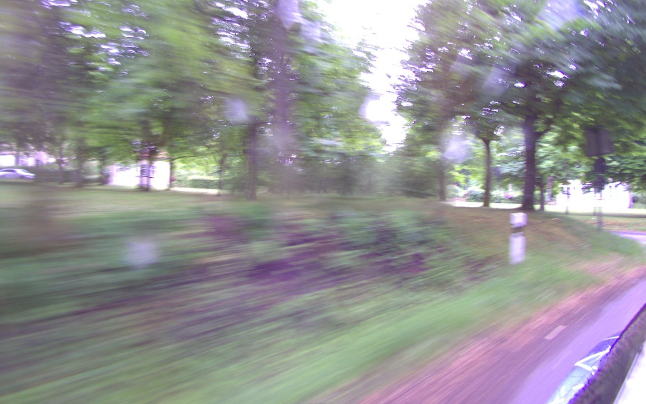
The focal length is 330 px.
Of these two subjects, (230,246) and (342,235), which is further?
(342,235)

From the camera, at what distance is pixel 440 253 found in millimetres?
7160

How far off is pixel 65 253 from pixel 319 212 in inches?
148

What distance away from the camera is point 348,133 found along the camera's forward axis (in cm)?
2210

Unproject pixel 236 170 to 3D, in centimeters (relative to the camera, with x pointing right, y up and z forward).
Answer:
(-118, 39, 483)

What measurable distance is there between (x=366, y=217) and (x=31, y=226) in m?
5.01

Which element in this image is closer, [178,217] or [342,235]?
[178,217]

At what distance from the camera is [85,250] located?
392cm

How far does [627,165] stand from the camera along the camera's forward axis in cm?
2740

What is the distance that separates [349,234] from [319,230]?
717 millimetres

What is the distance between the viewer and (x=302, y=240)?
5803 mm

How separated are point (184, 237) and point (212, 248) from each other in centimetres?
42

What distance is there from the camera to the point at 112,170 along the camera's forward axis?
48106 millimetres

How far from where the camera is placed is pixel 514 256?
26.4 ft

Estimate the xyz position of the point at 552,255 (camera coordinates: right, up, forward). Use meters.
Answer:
(5.37, -1.26, 7.67)

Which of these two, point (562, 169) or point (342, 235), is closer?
point (342, 235)

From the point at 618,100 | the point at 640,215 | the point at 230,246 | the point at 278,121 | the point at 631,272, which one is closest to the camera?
the point at 230,246

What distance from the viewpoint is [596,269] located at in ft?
22.2

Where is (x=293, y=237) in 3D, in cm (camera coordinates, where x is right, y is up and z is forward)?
(-44, -66, 579)

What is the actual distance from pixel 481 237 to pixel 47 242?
27.4ft

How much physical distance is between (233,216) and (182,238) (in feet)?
2.98

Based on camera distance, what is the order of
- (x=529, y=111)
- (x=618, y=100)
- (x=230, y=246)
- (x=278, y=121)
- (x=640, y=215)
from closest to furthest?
(x=230, y=246) < (x=278, y=121) < (x=618, y=100) < (x=529, y=111) < (x=640, y=215)

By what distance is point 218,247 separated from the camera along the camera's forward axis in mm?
4934
